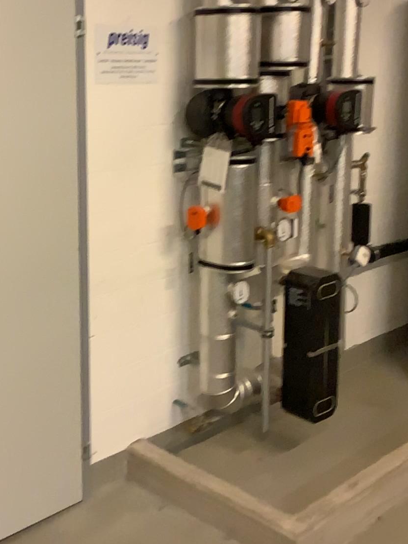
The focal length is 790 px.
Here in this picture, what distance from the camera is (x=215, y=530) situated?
2.77 meters

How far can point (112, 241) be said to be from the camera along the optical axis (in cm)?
282

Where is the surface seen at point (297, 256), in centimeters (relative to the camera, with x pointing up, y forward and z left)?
(7, 332, -39)

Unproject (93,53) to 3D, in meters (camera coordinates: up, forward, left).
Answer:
(0.74, 2.60, 0.37)

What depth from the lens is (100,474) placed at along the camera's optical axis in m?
3.03

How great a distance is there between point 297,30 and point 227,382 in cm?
139

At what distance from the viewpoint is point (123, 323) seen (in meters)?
2.95

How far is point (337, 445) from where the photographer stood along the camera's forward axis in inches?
133

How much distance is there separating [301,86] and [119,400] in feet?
4.57

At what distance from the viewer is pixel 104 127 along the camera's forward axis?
2696 millimetres

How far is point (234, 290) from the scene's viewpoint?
3.00 metres

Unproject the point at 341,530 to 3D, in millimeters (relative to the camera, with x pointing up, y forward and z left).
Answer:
(-863, 2773, -458)

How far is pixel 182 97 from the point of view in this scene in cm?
292

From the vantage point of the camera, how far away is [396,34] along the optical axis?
4.05 metres
